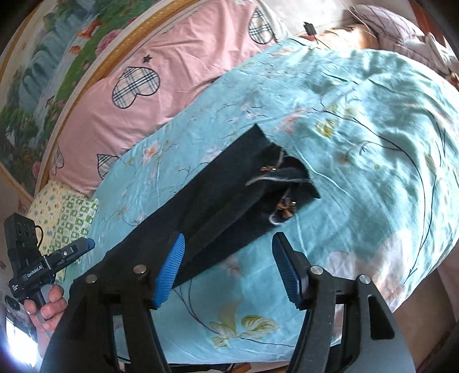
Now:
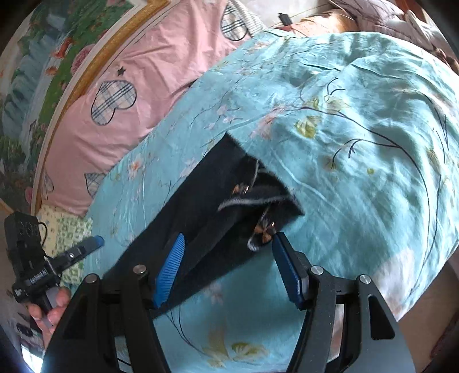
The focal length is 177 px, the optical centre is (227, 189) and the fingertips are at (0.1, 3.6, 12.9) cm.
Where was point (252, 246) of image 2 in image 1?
[274, 221]
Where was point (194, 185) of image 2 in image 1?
[216, 169]
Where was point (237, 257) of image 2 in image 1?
[259, 230]
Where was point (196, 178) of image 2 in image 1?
[219, 163]
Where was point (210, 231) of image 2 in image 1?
[235, 206]
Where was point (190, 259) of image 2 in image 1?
[206, 236]
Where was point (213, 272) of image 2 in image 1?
[232, 244]
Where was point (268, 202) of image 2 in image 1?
[291, 182]
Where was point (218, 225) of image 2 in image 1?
[244, 200]
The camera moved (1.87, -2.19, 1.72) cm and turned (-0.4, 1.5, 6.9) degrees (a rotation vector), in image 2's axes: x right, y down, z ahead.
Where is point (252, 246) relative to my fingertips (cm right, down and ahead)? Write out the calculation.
Match in image 1: (274, 221)
Lens distortion: small
With the camera's turn undone = (274, 221) rotated by (0.4, -1.5, -6.9) degrees = (272, 214)
Disparity in y = 214 - 246 = -32 px
Pixels from centre = 214 - 189 = 25 px
Depth = (focal length · move down - pixels from centre · move ahead) / disparity = (177 · (-2.19) - 25 · 1.72) / (-32) = (-387.63 - 43) / (-32) = -430.63 / (-32) = 13.5 cm
Right of the camera ≈ 2.0 cm
Down from the camera ≈ 4.6 cm
Offset = (right, down, depth) - fingertips = (2.0, 4.6, 13.5) - (0.1, 3.6, 12.9) = (1.9, 1.0, 0.6) cm
Between the fingers? maybe
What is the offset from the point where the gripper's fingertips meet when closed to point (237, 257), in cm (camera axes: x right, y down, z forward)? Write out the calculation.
Match in image 1: (259, 230)
Lens distortion: too large to triangulate
Depth by eye ≈ 13.5 cm
Right of the camera ≈ 0.8 cm
Down from the camera ≈ 5.5 cm
Offset = (right, down, depth) - fingertips = (0.8, 5.5, 13.5) - (0.1, 3.6, 12.9) = (0.7, 1.9, 0.6) cm
Between the fingers? no
